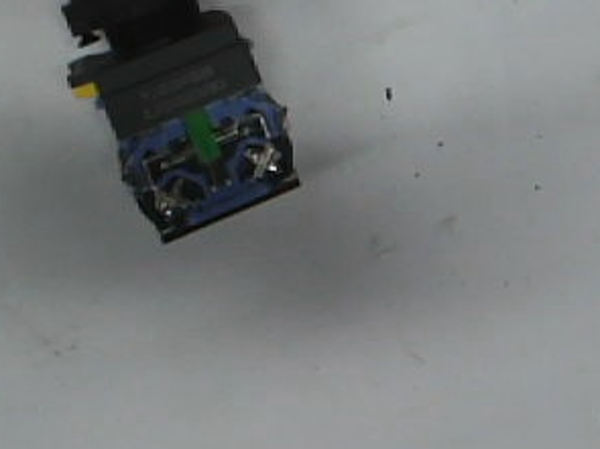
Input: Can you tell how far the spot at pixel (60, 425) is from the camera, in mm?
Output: Around 245 mm.
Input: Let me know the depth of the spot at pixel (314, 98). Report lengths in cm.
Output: 23.9 cm from the camera.
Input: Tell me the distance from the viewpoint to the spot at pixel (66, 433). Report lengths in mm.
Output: It's roughly 246 mm from the lens.
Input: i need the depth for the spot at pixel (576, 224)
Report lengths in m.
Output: 0.257 m from the camera.
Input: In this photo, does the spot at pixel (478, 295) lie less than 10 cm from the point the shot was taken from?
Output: No.
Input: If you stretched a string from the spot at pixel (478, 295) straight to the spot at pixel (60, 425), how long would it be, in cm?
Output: 10.7 cm or so.
